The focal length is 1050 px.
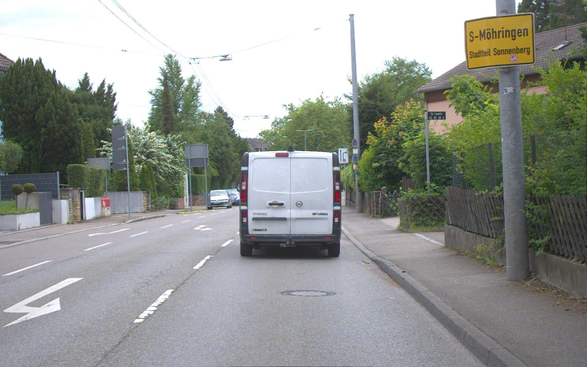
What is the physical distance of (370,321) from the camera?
10682mm

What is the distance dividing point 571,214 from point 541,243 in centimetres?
91

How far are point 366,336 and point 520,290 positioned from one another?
3.00 metres

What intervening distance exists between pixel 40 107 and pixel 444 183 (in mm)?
26075

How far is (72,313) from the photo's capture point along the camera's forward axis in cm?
1127

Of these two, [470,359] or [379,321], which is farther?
[379,321]

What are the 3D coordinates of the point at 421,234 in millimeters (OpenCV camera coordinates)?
(3085, 1283, 24854)

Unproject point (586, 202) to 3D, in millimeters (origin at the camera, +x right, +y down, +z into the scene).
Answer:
(2978, 221, 10559)

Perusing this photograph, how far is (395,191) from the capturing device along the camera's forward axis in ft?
121

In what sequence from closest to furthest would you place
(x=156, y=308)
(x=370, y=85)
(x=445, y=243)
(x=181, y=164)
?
(x=156, y=308) < (x=445, y=243) < (x=370, y=85) < (x=181, y=164)

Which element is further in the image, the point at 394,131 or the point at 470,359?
the point at 394,131

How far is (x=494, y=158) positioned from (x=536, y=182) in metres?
1.95

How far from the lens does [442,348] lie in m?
9.10

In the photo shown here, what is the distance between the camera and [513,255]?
550 inches

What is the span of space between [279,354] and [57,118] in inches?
1606

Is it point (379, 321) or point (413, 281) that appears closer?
point (379, 321)

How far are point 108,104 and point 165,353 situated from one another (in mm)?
68568

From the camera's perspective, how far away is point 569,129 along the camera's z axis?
1513cm

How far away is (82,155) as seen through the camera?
48923 millimetres

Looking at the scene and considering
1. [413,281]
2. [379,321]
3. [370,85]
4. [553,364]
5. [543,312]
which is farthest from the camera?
[370,85]

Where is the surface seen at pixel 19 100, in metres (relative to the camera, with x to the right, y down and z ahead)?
(-12.52, -3.64, 48.19)

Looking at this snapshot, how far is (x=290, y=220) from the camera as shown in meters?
18.1

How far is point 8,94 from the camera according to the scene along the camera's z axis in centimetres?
5350
